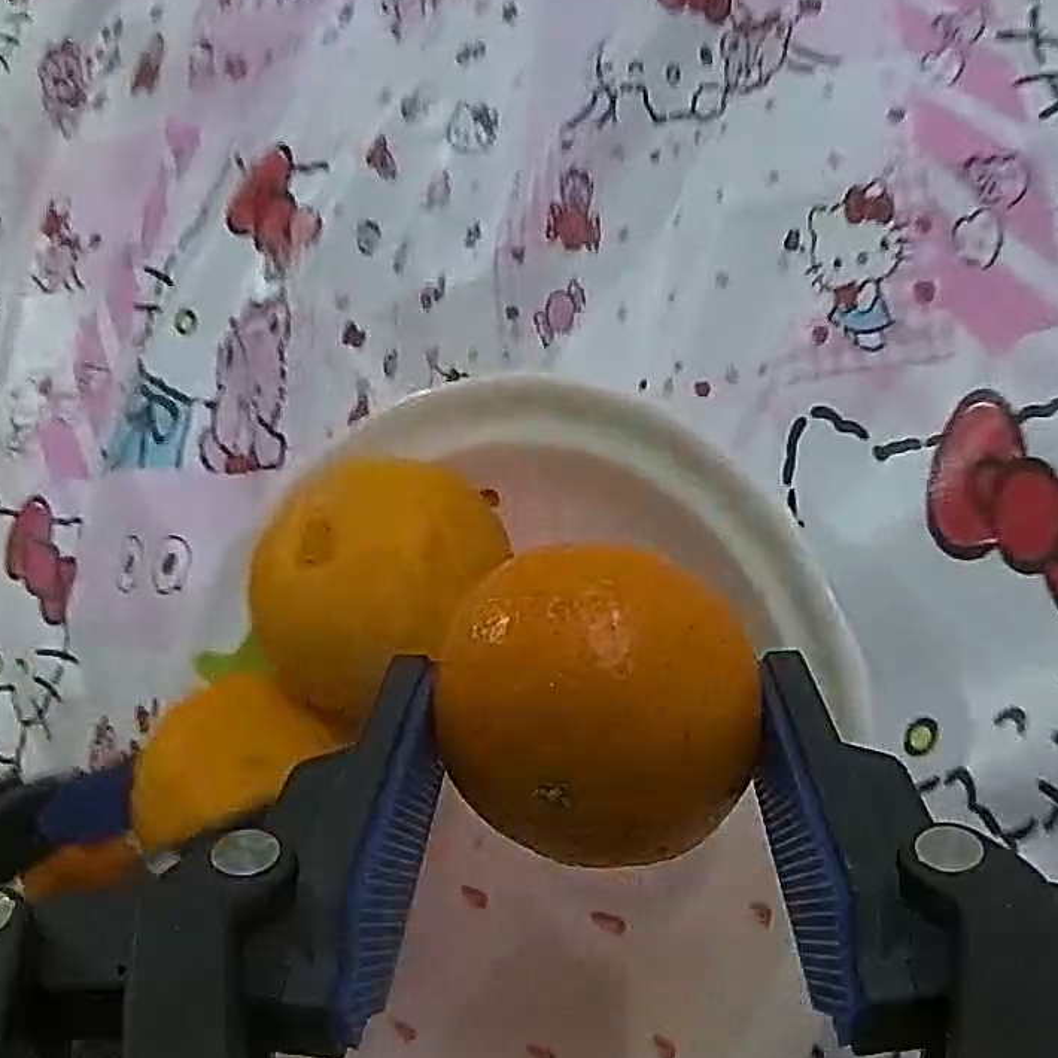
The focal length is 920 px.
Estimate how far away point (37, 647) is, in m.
0.289
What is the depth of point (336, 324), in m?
0.272
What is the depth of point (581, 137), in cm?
24.1
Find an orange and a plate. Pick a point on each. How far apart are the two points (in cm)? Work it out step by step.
Orange: pixel (596, 681), depth ≈ 10.2 cm
Plate: pixel (578, 1039), depth ≈ 17.0 cm
Difference across the image ≈ 10.2 cm
Depth difference = 17.0 - 10.2 = 6.8 cm
Total distance = sqrt(difference across the image^2 + depth difference^2) = sqrt(10.2^2 + 6.8^2) = 12.3 cm
